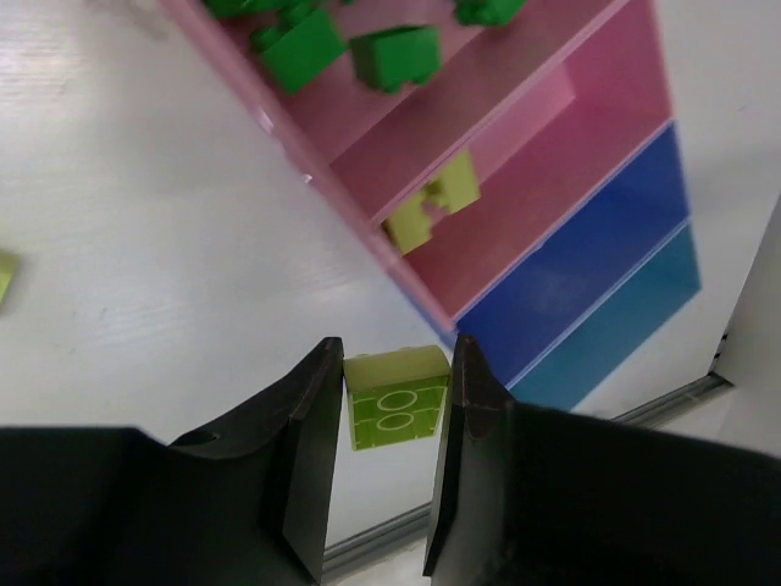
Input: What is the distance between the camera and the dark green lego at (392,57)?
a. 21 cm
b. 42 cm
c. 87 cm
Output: a.
